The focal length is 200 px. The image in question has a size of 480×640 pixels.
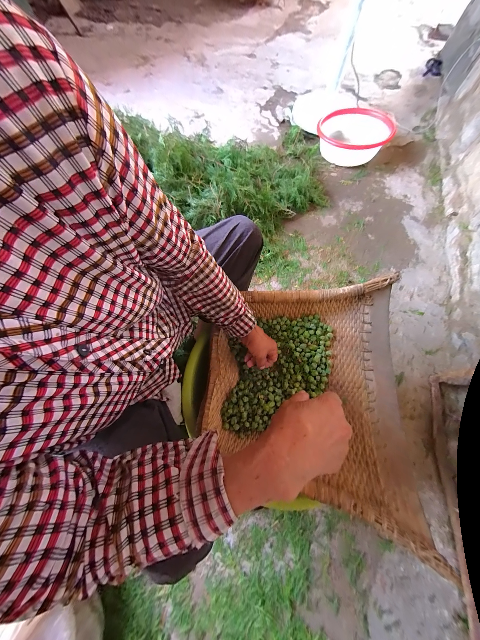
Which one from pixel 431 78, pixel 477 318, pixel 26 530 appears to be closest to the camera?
pixel 26 530

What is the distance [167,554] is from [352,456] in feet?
1.32

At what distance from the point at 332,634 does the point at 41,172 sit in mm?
921

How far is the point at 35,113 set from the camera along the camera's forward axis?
0.407 feet

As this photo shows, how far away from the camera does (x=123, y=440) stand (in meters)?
0.28

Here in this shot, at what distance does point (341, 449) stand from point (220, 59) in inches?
90.94

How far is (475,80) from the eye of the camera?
1.02 metres

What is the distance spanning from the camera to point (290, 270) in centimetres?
82.1

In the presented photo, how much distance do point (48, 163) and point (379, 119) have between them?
1.52 meters

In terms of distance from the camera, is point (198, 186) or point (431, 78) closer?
point (198, 186)

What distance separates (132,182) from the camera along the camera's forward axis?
0.19 meters

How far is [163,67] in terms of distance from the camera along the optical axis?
4.562ft

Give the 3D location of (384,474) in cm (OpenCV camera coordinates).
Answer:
(27.9, 29.8, 39.0)

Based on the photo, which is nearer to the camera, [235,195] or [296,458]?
[296,458]

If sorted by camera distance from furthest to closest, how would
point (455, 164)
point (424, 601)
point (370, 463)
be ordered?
point (455, 164)
point (424, 601)
point (370, 463)

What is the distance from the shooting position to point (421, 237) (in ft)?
2.93

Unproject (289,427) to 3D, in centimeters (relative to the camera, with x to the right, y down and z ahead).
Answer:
(4.6, 10.1, 18.9)

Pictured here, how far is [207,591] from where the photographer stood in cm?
48.6

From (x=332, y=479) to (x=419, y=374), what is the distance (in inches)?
20.06

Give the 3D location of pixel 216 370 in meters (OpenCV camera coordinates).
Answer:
(-0.055, 0.116, 0.464)

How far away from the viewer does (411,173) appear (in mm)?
1022

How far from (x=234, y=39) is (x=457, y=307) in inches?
93.74

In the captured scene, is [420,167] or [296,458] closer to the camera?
[296,458]
